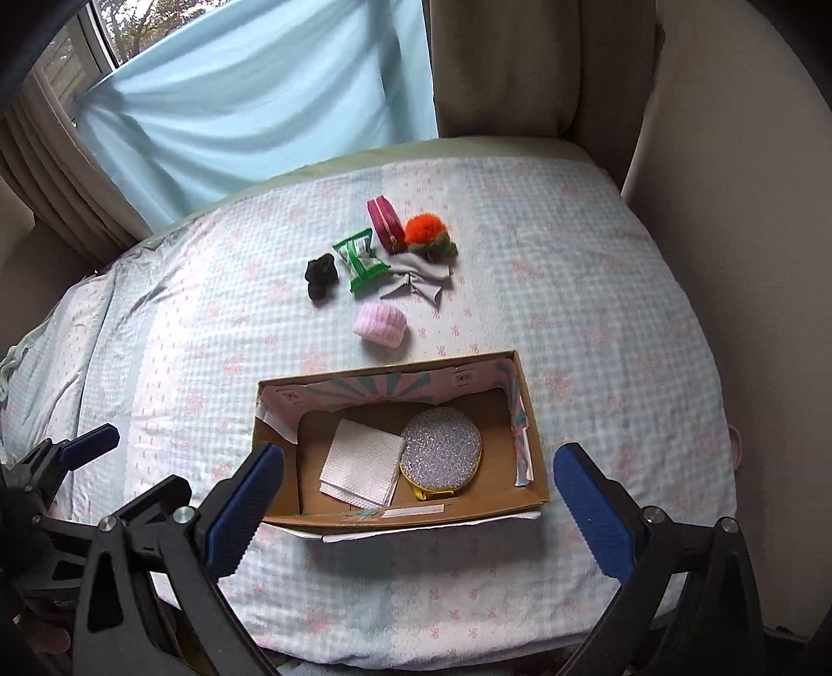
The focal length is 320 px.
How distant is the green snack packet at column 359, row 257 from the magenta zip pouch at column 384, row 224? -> about 6.8 cm
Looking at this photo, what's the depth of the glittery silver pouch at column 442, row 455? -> about 37.3 cm
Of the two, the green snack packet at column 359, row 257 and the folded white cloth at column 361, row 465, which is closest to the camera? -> the folded white cloth
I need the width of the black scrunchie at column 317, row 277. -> about 5.3 cm
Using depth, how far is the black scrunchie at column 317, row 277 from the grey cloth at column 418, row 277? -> about 16.7 cm
